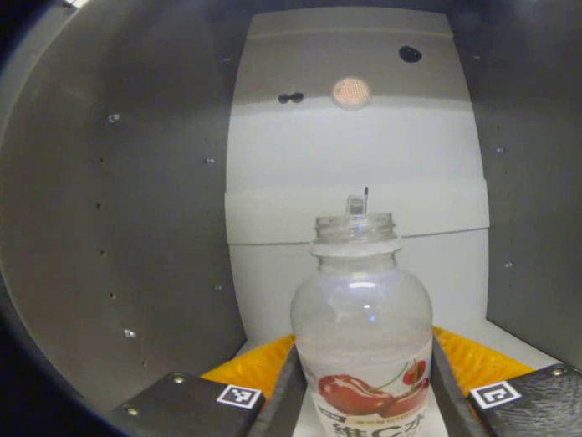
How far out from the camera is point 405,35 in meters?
0.320

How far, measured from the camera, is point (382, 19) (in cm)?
32.6

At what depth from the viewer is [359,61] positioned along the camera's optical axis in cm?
33.8

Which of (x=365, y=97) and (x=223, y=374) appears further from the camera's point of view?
(x=365, y=97)

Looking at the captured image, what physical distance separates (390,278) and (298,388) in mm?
79

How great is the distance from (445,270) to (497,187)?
156mm

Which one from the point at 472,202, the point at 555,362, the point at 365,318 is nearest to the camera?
the point at 365,318

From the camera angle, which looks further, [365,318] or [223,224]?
[223,224]

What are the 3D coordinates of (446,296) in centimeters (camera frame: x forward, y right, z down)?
(33.4, 22.1, 14.0)

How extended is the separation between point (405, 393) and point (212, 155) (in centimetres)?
35.2

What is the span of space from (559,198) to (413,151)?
0.211 metres

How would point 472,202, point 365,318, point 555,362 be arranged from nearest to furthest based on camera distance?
point 365,318, point 555,362, point 472,202

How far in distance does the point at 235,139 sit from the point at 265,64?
5.84 inches

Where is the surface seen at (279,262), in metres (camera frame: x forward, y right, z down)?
(0.375, -0.018, 0.070)

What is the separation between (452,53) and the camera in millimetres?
305

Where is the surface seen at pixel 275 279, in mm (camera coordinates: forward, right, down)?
(379, -26, 98)

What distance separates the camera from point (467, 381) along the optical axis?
0.072m

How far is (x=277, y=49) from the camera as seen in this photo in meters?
0.364

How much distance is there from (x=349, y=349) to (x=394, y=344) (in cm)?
1.9

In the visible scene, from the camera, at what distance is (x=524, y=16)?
0.123 meters

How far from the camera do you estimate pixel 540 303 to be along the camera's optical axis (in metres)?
0.194

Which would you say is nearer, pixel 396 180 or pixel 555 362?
pixel 555 362

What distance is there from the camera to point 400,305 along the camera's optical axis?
9.8 centimetres
